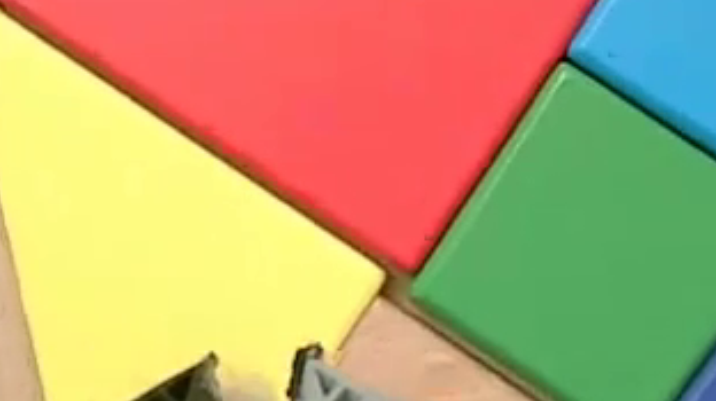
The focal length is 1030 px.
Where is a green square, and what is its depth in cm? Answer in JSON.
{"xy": [606, 250], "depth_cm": 12.8}
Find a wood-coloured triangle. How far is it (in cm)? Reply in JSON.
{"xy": [398, 356], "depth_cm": 13.3}
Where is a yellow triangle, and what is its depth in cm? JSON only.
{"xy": [157, 262], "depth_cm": 13.7}
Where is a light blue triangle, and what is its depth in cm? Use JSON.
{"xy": [678, 35], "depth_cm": 12.5}
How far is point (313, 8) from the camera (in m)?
0.130
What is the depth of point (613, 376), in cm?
12.9
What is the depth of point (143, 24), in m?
0.133
